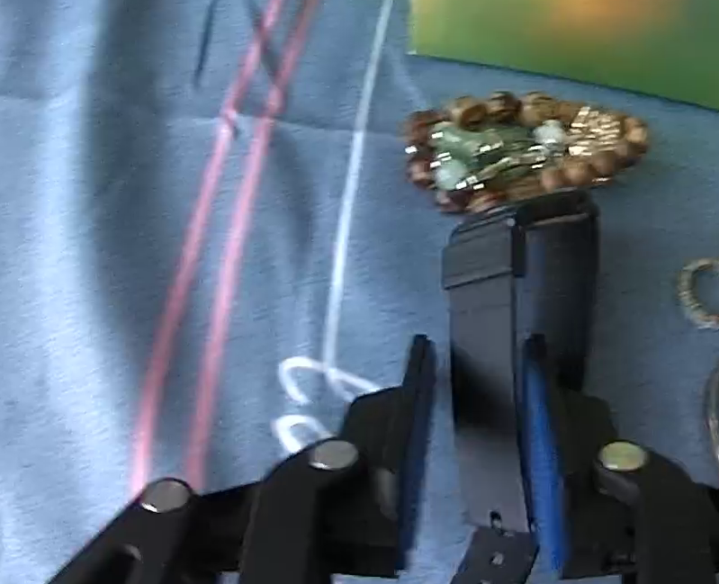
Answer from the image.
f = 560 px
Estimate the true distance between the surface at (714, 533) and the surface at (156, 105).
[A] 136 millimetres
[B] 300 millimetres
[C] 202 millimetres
[C] 202 millimetres
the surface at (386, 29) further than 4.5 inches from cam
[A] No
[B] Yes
[B] Yes
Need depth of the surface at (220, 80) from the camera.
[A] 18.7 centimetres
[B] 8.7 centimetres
[A] 18.7 centimetres
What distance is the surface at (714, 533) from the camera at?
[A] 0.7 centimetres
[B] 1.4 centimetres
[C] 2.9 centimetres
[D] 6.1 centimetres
[D] 6.1 centimetres
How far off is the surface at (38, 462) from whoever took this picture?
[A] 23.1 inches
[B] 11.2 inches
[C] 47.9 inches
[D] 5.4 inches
[D] 5.4 inches
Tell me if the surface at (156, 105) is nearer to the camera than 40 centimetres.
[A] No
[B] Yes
[B] Yes
